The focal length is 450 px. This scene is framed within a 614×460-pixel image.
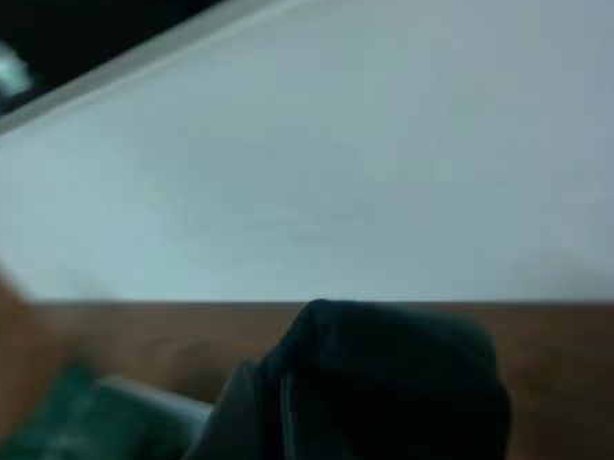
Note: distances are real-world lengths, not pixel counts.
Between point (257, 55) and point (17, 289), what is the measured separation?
0.914 metres

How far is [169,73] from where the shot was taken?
1.472 feet

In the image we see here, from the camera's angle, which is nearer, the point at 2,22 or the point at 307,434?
the point at 307,434

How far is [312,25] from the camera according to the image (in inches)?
14.40

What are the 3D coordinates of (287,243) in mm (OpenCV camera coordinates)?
(-25, 17, 556)

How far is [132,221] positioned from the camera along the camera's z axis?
64.8cm

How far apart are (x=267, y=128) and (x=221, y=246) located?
0.712 ft

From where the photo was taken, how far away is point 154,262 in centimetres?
70.2

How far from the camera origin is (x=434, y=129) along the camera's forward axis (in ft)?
1.279

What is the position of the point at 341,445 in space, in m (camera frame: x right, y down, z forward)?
(0.005, 0.029, 0.061)

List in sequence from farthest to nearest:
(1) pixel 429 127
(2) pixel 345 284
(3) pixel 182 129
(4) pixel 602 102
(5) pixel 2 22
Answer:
(5) pixel 2 22, (2) pixel 345 284, (3) pixel 182 129, (1) pixel 429 127, (4) pixel 602 102

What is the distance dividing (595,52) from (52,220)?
76.5cm

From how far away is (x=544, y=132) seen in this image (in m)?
0.362

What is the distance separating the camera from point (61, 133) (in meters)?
0.575

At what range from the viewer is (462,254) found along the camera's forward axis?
1.549ft

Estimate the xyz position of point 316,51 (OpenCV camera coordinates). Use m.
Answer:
(0.007, -0.152, 0.379)

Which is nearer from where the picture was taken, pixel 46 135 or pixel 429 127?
pixel 429 127

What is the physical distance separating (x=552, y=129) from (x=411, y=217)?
14.8 cm

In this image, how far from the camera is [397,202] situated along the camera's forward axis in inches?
17.93

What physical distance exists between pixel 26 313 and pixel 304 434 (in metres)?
1.136

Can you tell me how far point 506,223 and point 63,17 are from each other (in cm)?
67.6

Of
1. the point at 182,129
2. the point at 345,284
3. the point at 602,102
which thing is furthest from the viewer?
the point at 345,284

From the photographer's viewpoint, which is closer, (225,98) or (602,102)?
(602,102)
